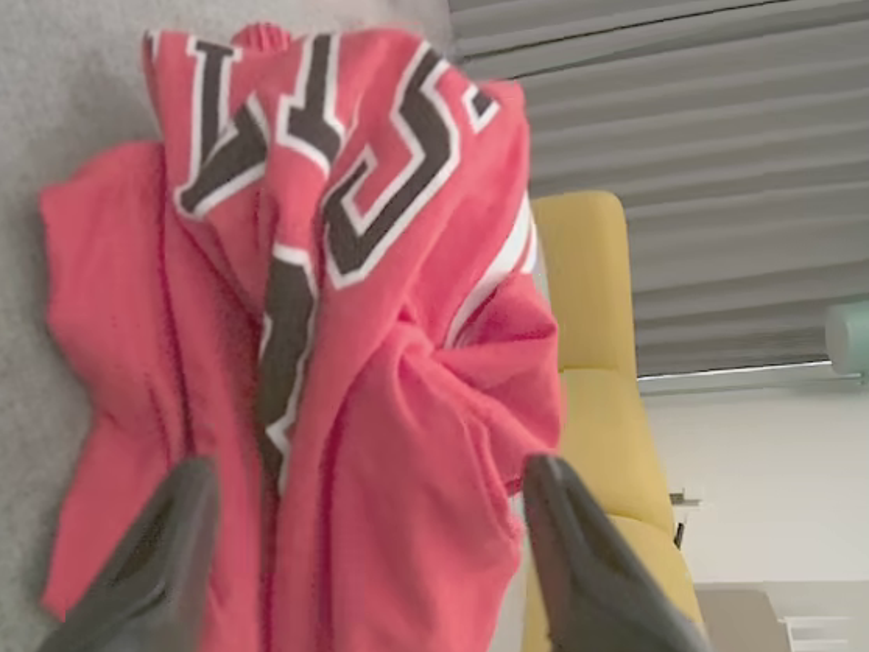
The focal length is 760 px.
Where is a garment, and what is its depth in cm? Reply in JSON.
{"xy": [318, 416], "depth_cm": 14.5}
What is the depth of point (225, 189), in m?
0.143
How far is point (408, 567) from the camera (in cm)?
15.0
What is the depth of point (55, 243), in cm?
14.5
